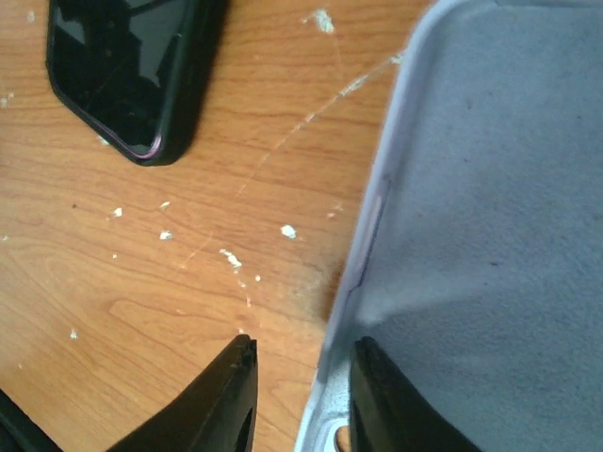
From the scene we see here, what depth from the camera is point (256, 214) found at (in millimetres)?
113

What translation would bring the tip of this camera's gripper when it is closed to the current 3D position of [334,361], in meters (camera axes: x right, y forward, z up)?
(0.008, 0.010, -0.007)

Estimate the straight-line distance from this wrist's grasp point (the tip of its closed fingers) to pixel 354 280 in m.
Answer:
0.022

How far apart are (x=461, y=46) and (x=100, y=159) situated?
14.0 cm

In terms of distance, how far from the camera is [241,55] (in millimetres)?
105

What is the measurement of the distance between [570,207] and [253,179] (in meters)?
0.078

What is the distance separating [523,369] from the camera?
8.0 cm

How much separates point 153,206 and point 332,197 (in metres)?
0.077

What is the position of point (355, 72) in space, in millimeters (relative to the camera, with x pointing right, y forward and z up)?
(13, 88, 36)

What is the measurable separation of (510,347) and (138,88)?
12.2cm

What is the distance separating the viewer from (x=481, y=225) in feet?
0.261

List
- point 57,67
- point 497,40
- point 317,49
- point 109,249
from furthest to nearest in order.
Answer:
1. point 109,249
2. point 57,67
3. point 317,49
4. point 497,40

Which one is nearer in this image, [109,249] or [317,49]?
[317,49]

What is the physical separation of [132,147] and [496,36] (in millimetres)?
104

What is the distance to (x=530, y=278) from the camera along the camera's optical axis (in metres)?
0.076

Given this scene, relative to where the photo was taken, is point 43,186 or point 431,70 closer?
point 431,70

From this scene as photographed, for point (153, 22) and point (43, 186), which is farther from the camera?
point (43, 186)

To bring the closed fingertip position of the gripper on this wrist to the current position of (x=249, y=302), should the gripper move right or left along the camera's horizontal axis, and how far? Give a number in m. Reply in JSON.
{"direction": "left", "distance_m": 0.019}

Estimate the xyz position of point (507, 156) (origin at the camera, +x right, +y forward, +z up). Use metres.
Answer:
(0.042, 0.075, 0.014)

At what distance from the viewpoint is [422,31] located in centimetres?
7.9

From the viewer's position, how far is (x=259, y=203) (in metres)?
0.111

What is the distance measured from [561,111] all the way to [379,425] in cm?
6.9

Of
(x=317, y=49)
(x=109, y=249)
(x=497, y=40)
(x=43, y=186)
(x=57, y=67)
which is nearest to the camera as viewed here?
(x=497, y=40)

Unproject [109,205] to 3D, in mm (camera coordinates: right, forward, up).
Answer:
(-81, 155, 8)

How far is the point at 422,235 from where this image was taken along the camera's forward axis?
8.7 centimetres

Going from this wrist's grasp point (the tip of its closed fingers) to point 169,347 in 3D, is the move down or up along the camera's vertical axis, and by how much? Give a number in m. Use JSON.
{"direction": "down", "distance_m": 0.018}

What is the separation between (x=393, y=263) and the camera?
0.092 meters
